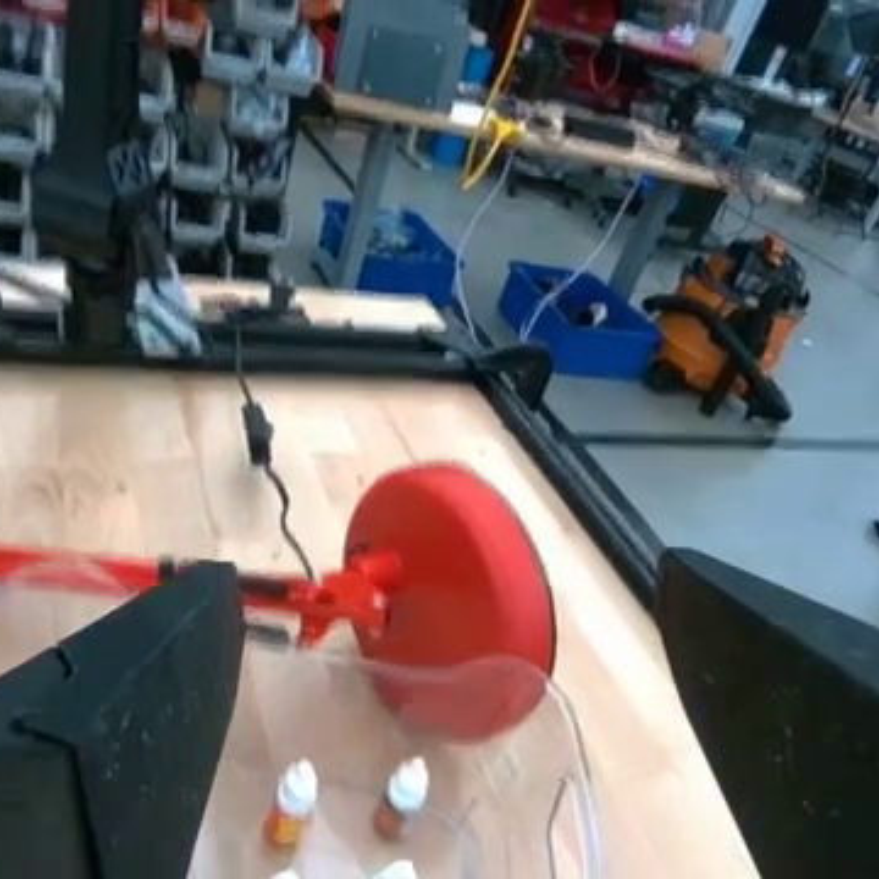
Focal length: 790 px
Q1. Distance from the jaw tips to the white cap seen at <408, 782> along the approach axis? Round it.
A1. 20 cm

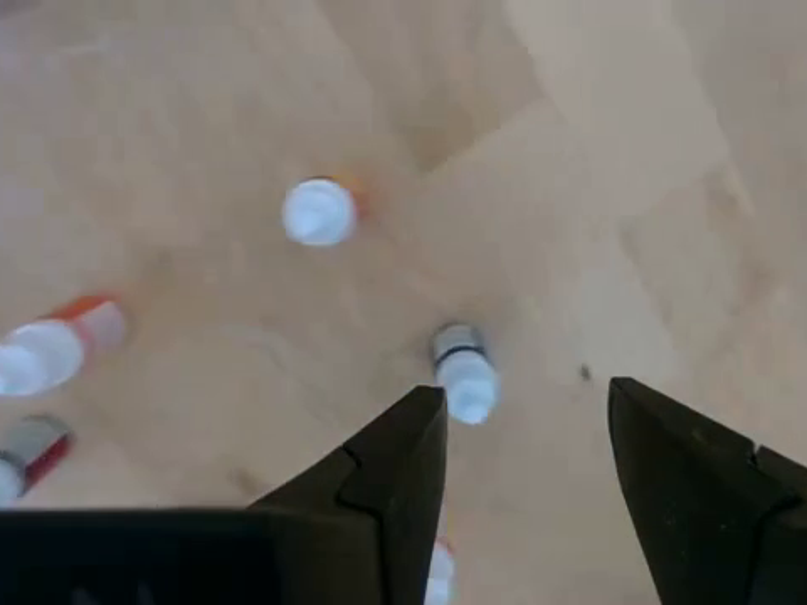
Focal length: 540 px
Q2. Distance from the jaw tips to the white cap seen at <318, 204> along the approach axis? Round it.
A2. 4 cm

